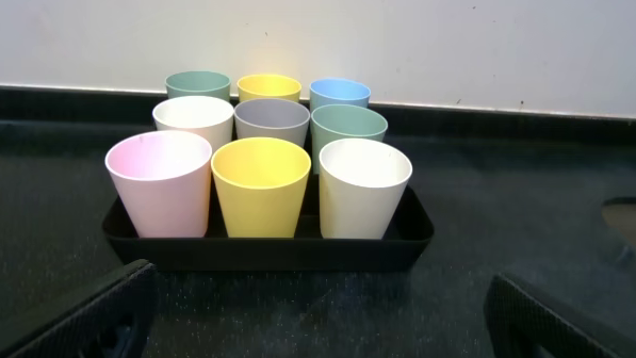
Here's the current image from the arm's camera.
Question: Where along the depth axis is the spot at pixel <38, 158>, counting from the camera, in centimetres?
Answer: 38.1

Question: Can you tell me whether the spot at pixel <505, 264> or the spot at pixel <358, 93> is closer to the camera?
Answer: spot at pixel <505, 264>

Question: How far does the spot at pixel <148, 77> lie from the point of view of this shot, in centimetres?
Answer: 44.7

